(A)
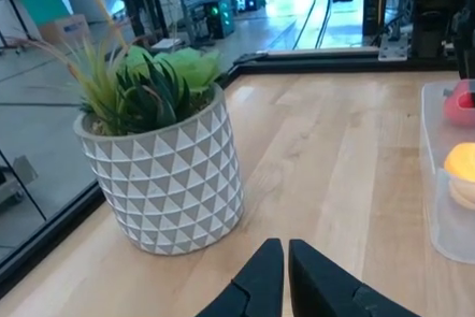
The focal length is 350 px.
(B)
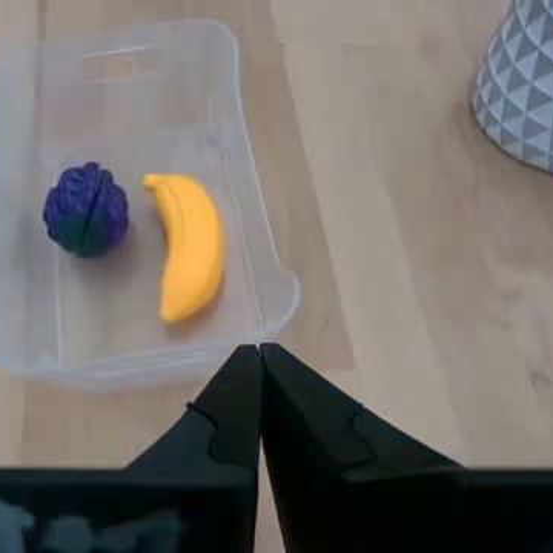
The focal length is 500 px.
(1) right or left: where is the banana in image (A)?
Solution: right
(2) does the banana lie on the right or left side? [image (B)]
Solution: left
